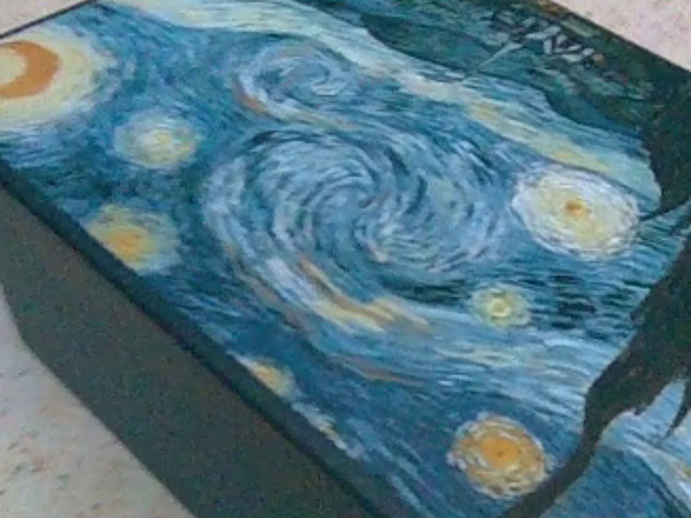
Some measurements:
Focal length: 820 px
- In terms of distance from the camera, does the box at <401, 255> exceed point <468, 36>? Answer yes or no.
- no
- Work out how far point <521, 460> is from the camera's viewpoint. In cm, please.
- 11.2 centimeters
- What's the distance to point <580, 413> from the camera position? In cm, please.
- 11.8 centimeters
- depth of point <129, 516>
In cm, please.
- 18.1 centimeters
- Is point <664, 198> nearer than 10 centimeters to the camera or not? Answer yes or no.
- no
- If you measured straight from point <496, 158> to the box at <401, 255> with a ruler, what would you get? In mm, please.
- 33 millimeters
